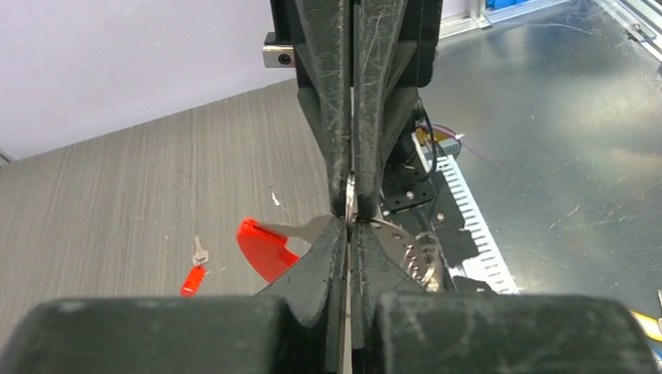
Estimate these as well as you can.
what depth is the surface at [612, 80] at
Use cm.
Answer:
65.9
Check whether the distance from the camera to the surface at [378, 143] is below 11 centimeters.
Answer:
No.
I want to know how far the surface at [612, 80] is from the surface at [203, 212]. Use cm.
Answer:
68.8
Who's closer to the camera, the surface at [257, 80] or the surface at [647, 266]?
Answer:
surface at [647, 266]
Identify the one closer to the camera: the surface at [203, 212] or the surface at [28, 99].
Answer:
surface at [203, 212]
